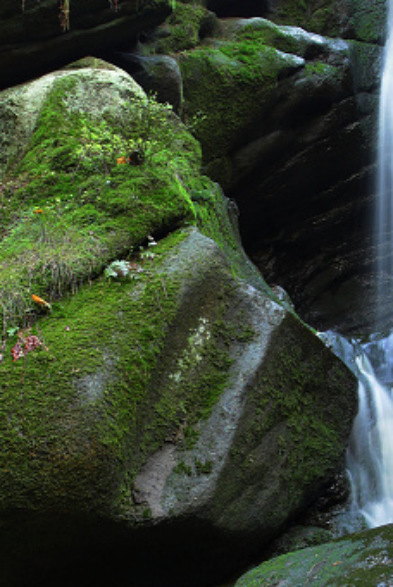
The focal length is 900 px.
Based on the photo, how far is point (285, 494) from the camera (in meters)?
7.03

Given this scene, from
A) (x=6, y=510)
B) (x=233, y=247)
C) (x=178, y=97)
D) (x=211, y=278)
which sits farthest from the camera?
(x=178, y=97)

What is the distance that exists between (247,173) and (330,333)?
246 centimetres

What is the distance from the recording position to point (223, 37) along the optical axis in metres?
11.9

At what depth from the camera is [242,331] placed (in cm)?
717

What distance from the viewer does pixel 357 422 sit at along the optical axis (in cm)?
854

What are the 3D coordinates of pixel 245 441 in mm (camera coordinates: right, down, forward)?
(370, 1122, 6750)

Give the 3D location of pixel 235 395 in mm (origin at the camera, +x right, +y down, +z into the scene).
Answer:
(295, 777, 6843)

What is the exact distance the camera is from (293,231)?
12.5 m

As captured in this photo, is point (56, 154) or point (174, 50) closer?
point (56, 154)

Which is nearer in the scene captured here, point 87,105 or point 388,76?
point 87,105

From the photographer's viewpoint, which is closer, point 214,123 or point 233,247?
point 233,247

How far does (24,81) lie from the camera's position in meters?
9.95

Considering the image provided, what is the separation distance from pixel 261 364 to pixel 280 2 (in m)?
7.58

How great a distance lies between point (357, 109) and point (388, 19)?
1.43 metres

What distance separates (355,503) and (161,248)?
2.88 m

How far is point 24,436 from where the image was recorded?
611 cm

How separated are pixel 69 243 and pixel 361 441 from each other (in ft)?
10.9

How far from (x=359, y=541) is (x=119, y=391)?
196 cm

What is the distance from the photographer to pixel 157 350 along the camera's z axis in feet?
21.9

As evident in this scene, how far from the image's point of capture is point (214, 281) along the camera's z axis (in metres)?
7.19

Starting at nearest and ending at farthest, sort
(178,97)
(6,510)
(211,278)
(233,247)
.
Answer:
1. (6,510)
2. (211,278)
3. (233,247)
4. (178,97)

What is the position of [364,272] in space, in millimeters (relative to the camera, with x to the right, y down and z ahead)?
(2238, -262, 12073)
